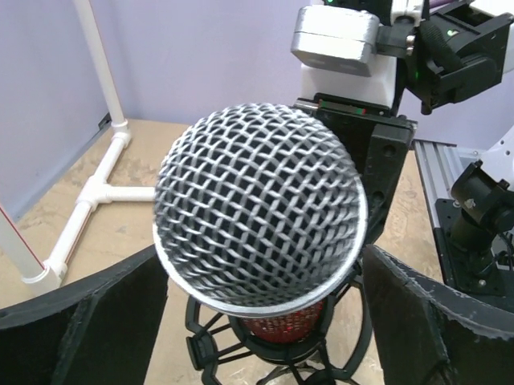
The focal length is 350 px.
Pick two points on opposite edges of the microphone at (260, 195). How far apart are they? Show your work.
Real size ≈ 5.0 cm
Opposite edges: (260, 103), (260, 318)
Size in pixels = 318 - 103 = 215 px
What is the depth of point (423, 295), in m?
0.090
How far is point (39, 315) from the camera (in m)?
0.072
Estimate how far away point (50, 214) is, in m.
0.592
